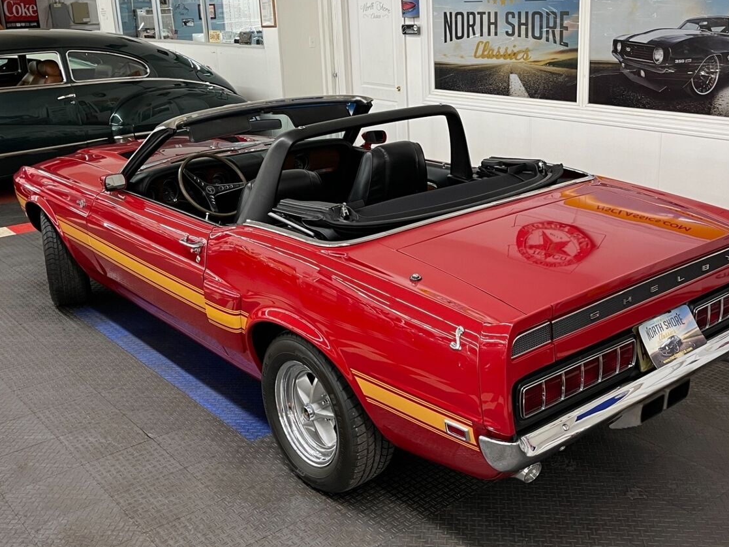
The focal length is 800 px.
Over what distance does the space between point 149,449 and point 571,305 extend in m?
2.04

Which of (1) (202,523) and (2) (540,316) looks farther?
(1) (202,523)

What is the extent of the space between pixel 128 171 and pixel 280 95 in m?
6.01

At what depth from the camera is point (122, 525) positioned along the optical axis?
3.03 metres

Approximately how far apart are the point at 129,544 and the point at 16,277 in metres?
3.51

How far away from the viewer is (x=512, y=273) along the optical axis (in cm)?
265

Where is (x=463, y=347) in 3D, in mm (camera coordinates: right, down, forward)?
(292, 217, 2346)

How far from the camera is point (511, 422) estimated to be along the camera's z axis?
2.32 meters

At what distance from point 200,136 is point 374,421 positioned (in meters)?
1.66

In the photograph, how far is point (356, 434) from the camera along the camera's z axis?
2836mm

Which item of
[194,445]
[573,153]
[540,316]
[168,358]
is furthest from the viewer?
[573,153]

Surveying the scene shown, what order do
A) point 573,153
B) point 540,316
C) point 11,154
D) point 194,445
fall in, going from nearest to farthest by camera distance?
point 540,316 → point 194,445 → point 573,153 → point 11,154

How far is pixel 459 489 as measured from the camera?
3165 mm

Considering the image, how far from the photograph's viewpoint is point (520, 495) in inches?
122

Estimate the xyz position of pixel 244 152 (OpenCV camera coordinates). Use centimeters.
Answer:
(-68, -69, 455)

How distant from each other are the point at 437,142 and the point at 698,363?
5.41 metres

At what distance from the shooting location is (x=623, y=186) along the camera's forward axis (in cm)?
368

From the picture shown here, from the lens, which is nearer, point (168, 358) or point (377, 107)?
point (168, 358)

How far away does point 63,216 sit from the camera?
4708 millimetres

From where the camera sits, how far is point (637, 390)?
8.51ft

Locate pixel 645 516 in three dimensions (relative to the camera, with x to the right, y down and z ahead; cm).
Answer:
(103, 89, 293)

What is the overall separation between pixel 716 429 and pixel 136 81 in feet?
23.4
